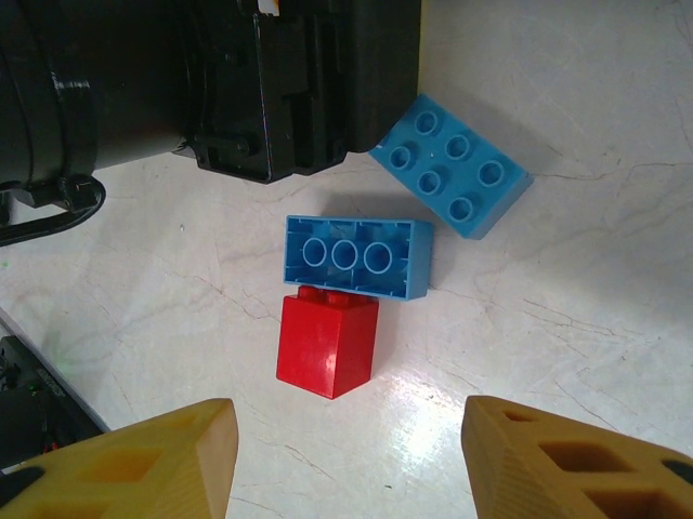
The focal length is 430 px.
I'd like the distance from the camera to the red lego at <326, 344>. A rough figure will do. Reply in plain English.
That's 18 centimeters.

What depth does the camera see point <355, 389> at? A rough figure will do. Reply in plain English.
The camera is 21 centimeters from point <355, 389>.

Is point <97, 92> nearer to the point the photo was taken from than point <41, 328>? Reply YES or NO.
YES

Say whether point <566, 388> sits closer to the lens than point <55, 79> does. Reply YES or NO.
NO

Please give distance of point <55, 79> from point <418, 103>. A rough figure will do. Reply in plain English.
Just about 12 centimeters.

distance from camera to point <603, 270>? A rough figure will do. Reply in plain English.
Roughly 15 centimeters from the viewpoint.

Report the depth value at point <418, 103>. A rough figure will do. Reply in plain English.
17 centimeters.

